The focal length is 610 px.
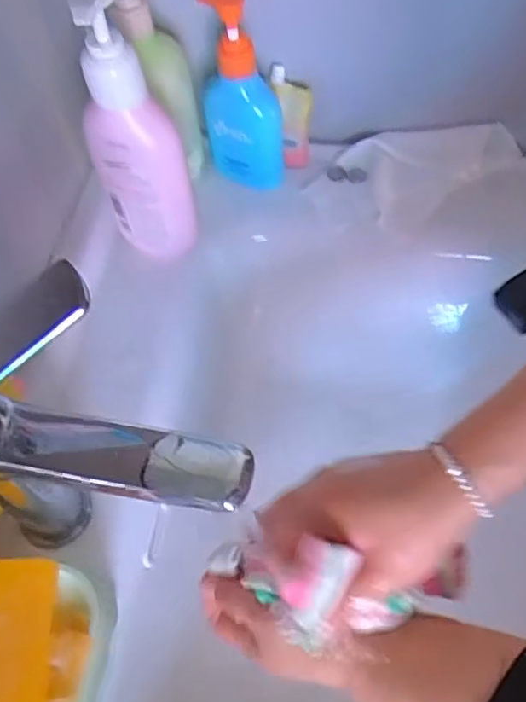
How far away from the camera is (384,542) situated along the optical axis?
0.32 metres

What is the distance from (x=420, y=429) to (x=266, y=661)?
1.029 feet

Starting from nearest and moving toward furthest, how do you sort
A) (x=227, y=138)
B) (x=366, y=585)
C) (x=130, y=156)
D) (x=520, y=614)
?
(x=366, y=585) < (x=520, y=614) < (x=130, y=156) < (x=227, y=138)

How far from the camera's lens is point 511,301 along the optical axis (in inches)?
14.70

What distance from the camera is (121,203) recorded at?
0.51 m

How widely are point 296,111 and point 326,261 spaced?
0.14 m

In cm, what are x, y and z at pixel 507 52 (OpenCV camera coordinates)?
(22.2, -27.0, 55.9)

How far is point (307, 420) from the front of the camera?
629 mm

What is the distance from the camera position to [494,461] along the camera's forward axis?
1.043 ft

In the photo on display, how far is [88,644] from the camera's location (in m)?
0.36

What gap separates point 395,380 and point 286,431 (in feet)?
0.41

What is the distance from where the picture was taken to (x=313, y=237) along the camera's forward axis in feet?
1.93

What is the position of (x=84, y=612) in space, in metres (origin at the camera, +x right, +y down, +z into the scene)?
(-0.112, 0.164, 0.376)

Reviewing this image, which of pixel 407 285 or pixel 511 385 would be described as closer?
pixel 511 385

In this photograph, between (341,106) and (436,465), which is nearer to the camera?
(436,465)

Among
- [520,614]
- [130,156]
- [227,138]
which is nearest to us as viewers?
[520,614]

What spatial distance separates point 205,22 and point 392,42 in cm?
18.7

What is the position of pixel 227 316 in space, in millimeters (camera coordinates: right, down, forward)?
(-36, -35, 615)

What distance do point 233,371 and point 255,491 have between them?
0.416 ft

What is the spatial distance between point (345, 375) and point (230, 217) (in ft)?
0.64

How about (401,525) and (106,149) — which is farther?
(106,149)

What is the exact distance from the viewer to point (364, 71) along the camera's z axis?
0.59 meters

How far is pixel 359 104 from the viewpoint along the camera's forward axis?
613 mm
